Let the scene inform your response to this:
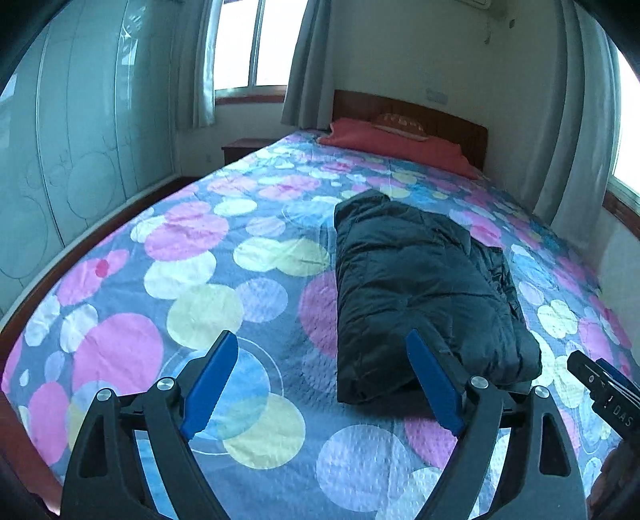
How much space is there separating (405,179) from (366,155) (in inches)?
14.79

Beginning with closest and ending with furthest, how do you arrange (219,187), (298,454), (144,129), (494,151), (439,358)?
(439,358) < (298,454) < (219,187) < (494,151) < (144,129)

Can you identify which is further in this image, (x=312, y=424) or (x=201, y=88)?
(x=201, y=88)

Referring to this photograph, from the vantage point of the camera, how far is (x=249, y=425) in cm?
16.4

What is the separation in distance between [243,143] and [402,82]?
126.6 centimetres

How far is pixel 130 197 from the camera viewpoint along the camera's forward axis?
163.0 cm

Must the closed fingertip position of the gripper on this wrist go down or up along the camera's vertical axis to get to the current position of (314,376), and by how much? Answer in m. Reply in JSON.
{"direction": "down", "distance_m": 0.069}

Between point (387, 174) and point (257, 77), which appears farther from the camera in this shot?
point (257, 77)

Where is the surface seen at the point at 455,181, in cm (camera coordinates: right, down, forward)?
(62.3, -39.7, 96.7)

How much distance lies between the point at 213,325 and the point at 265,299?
7.4cm

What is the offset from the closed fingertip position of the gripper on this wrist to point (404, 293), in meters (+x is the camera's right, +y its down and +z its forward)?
(0.067, -0.013, 0.058)

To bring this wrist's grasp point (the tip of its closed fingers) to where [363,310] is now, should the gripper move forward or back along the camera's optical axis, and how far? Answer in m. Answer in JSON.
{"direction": "forward", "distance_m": 0.059}

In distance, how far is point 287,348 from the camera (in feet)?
0.78

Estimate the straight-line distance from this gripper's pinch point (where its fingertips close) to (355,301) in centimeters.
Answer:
7.6

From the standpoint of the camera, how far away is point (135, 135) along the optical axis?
55.72 inches

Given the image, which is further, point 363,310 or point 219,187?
point 219,187

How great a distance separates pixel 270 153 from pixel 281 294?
0.84 m

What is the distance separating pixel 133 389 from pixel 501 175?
1735 millimetres

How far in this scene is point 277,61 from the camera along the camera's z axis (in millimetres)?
1447

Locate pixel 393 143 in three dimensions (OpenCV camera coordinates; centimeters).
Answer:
(41.1, -70.0, 122.3)

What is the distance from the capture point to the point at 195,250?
0.35m

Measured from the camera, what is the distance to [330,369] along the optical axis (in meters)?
0.22

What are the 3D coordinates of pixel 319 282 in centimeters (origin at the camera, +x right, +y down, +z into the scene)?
(-0.4, 2.2, 33.0)

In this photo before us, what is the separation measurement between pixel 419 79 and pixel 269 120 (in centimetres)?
118.3

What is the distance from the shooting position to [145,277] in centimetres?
29.2

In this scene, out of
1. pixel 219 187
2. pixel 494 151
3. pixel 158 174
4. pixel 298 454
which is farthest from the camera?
pixel 158 174

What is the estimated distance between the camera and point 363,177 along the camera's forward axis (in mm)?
774
